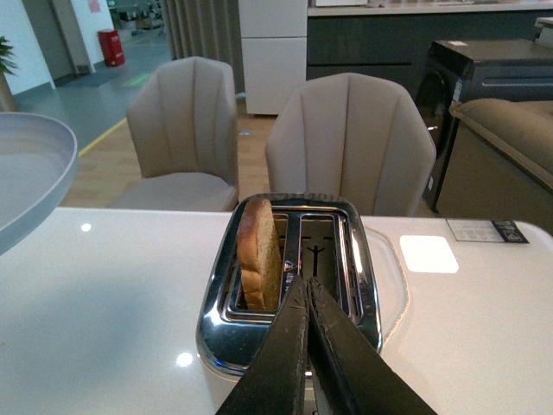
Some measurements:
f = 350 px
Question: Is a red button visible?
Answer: no

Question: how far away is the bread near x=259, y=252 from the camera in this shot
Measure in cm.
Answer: 31.9 centimeters

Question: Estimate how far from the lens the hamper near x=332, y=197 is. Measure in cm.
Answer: I don't see the hamper anywhere in the frame.

